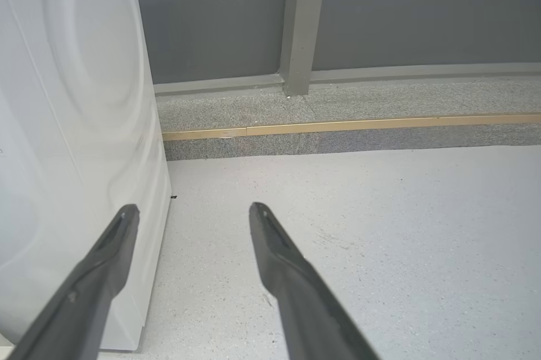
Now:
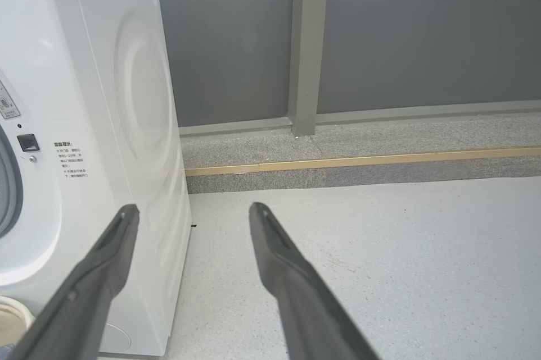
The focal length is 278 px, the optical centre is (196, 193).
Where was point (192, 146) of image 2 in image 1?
[172, 106]
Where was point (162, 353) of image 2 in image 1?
[134, 347]
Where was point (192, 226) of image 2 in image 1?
[172, 198]
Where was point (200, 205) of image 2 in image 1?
[180, 173]
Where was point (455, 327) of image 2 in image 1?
[452, 312]
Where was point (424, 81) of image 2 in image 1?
[429, 36]
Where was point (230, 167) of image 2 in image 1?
[214, 131]
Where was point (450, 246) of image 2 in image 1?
[448, 220]
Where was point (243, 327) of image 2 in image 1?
[226, 314]
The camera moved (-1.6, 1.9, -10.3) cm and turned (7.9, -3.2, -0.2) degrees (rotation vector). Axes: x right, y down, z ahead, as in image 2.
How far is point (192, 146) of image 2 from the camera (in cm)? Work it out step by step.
Same point in image 1: (172, 106)
Lens distortion: small
Without the rotation = (172, 106) rotated by (-7.9, 3.2, 0.2) degrees = (188, 147)
Shift in x = 188 - 192 = -4 px, too small to triangulate
Estimated depth ~ 125.2 cm
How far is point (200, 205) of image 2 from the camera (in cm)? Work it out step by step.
Same point in image 1: (180, 173)
Lens distortion: small
Without the rotation = (180, 173) rotated by (-7.9, 3.2, 0.2) degrees = (196, 211)
Shift in y = 211 - 205 = 6 px, too small to triangulate
Estimated depth ~ 106.4 cm
